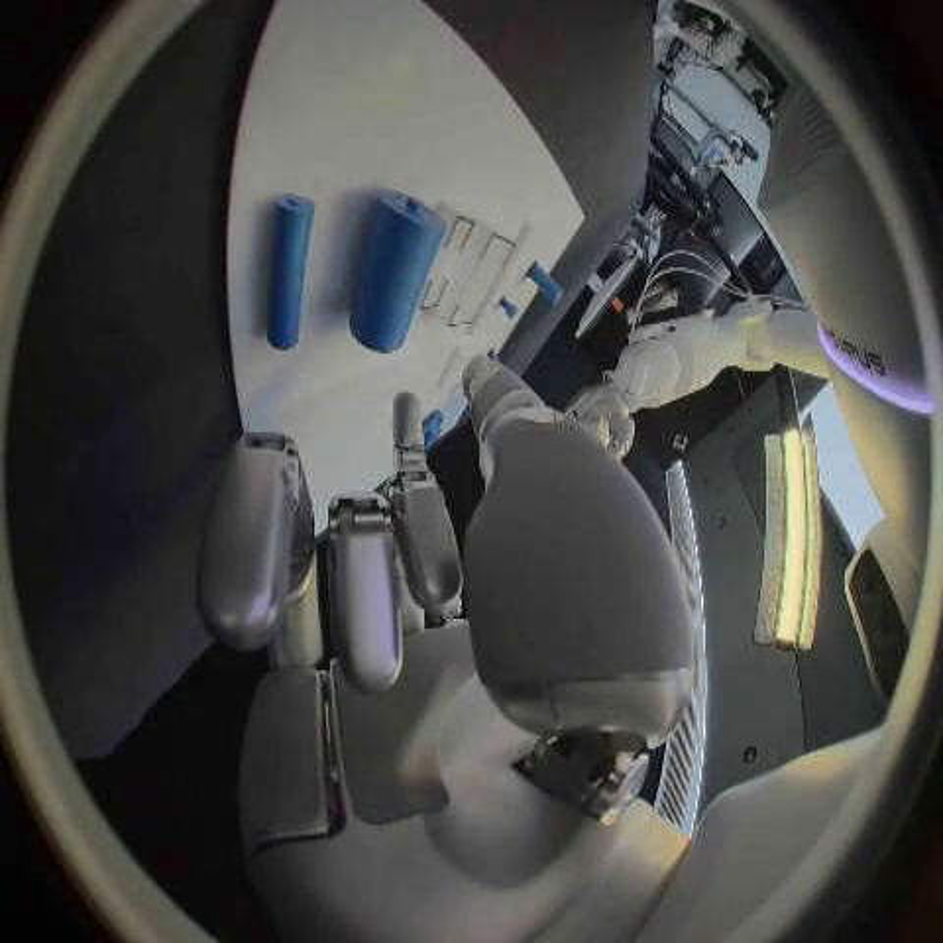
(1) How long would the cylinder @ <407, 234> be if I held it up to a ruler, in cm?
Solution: Around 6.1 centimetres.
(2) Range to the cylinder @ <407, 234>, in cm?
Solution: Around 9.0 centimetres.
